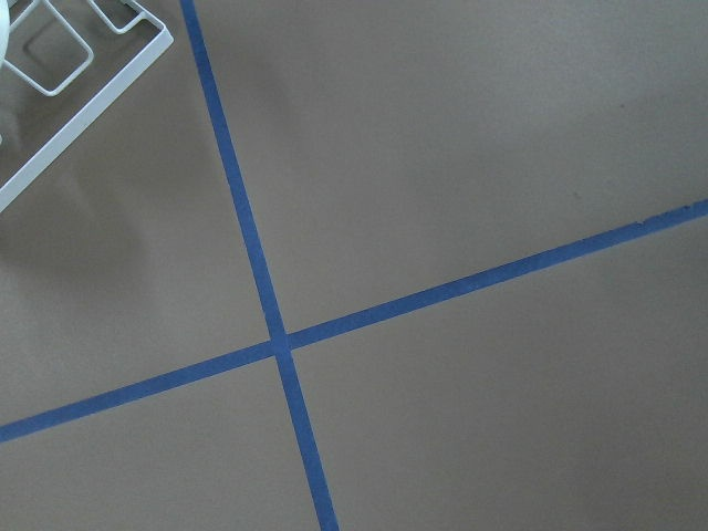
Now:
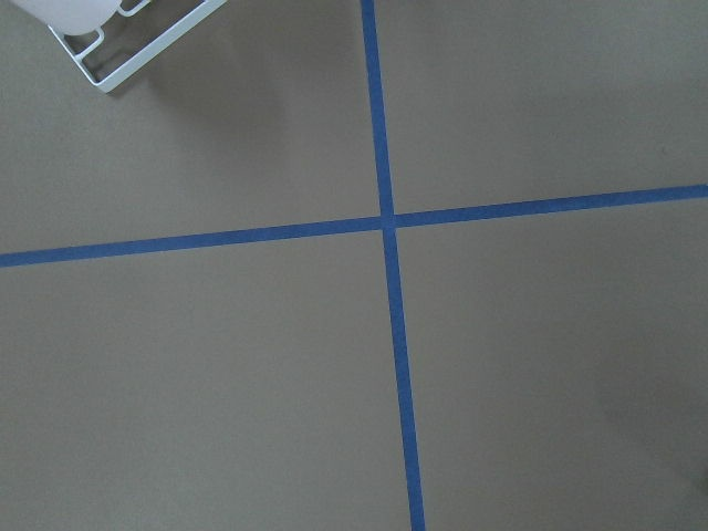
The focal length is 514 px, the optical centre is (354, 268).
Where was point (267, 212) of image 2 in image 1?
[136, 364]
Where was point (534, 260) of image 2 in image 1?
[463, 353]
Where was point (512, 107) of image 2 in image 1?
[396, 187]
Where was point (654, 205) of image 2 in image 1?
[584, 259]
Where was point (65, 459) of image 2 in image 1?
out of view
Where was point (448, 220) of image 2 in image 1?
[350, 328]
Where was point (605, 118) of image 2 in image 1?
[501, 177]
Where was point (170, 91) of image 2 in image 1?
[16, 249]
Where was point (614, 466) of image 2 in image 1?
out of view
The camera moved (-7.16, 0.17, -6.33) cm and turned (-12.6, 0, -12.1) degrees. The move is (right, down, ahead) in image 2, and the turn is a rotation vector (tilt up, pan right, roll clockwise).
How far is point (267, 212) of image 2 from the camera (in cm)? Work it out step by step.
In image 1: (136, 364)
Lens distortion: small
Without the rotation = (136, 364) rotated by (12.6, 0, 12.1) degrees = (134, 203)
Parallax in x = 134 - 267 = -133 px
Pixels from centre = 134 - 354 = -220 px
Depth = (focal length * move right - pixels from centre * move ahead) / parallax = (514 * (-7.16) - (-220) * (-6.33)) / (-133) = (-3680.24 - 1392.6) / (-133) = -5072.84 / (-133) = 38.1 cm
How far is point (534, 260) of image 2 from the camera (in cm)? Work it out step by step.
In image 1: (463, 353)
Lens distortion: small
Without the rotation = (463, 353) rotated by (12.6, 0, 12.1) degrees = (453, 261)
Parallax in x = 453 - 534 = -81 px
Pixels from centre = 453 - 354 = 99 px
Depth = (focal length * move right - pixels from centre * move ahead) / parallax = (514 * (-7.16) - 99 * (-6.33)) / (-81) = (-3680.24 - (-626.67)) / (-81) = -3053.57 / (-81) = 37.7 cm
